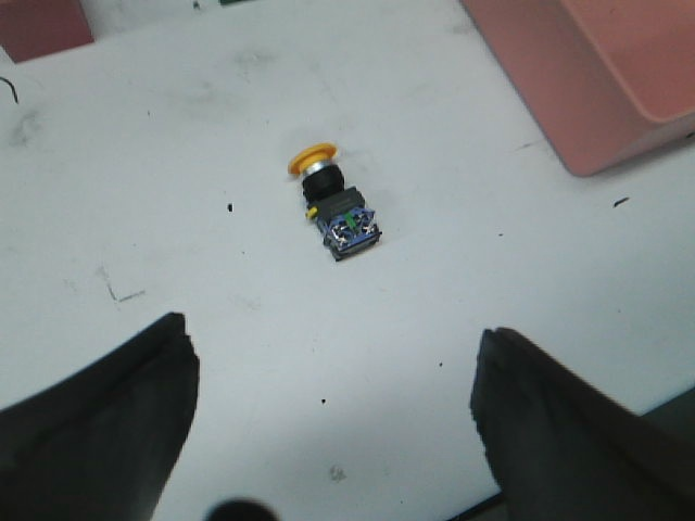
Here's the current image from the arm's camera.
The image puts pixel [89, 440] at a depth of 7.5 centimeters.
The distance from the camera to pixel [90, 173] comes out to 36.9 centimeters.
Of pixel [431, 448] and pixel [144, 154], the one nearer the lens is pixel [431, 448].
Measured from the camera, pixel [43, 284] is 33.9 centimeters away.
In this image, the depth of pixel [534, 229] is roughly 38.6 centimeters.
Taking depth into account, pixel [534, 229] and pixel [609, 154] are 7.0 centimeters apart.
The direct distance between pixel [431, 448] and pixel [90, 173] works out to 29.0 centimeters.
